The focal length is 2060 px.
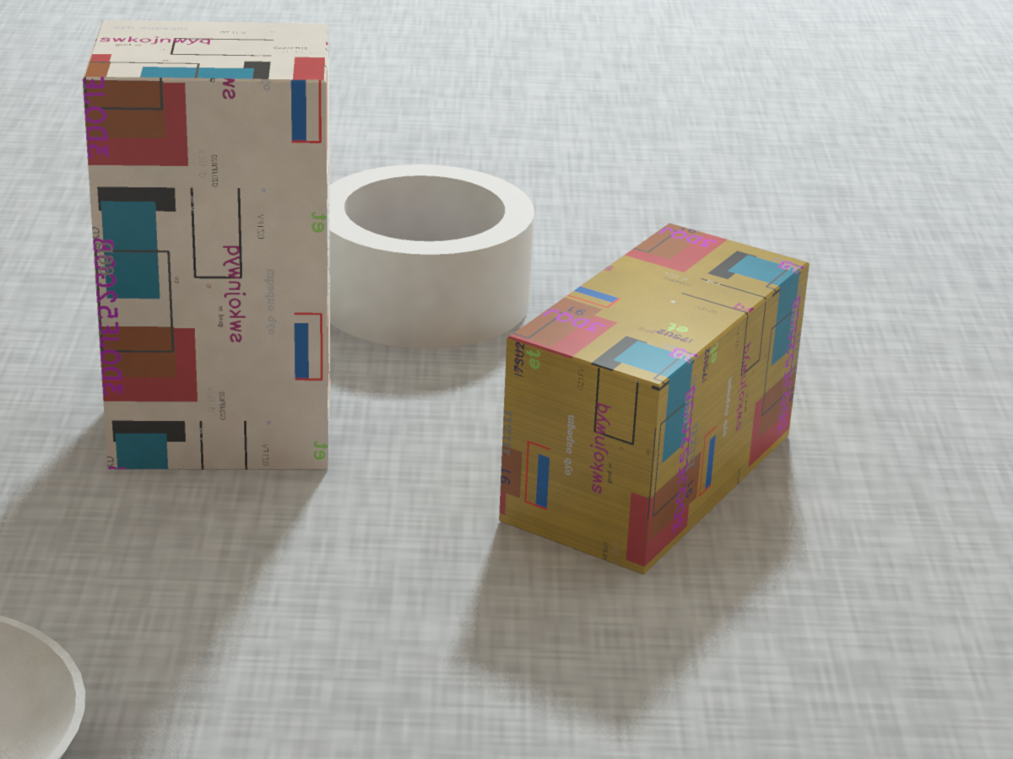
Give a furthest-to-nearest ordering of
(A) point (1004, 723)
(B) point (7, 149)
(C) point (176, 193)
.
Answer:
(B) point (7, 149) > (C) point (176, 193) > (A) point (1004, 723)

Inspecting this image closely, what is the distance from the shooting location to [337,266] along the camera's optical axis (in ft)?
3.107

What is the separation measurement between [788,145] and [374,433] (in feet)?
1.331

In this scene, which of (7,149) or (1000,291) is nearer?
(1000,291)

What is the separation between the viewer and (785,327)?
847 millimetres

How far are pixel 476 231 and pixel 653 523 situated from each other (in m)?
0.266

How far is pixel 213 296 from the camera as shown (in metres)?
0.809

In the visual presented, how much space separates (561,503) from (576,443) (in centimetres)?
2.9

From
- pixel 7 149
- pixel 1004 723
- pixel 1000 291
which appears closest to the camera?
pixel 1004 723

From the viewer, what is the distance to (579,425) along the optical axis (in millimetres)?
779

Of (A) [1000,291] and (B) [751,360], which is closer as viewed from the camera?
(B) [751,360]

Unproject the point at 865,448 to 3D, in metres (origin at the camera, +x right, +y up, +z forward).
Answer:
(0.154, -0.030, 0.883)

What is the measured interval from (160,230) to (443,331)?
18.7cm

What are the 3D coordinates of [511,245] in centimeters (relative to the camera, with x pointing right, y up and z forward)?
(0.2, 6.1, 94.5)

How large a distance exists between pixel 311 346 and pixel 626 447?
138mm

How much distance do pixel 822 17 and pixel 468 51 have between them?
0.834ft

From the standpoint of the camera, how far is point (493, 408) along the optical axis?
901 mm

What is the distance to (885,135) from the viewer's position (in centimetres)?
120.2

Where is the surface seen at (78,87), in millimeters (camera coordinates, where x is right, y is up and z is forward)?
(-253, 173, 1220)

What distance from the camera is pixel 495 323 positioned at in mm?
957

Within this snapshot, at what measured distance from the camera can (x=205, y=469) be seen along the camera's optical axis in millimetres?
847

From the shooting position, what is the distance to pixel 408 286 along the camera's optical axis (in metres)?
0.933
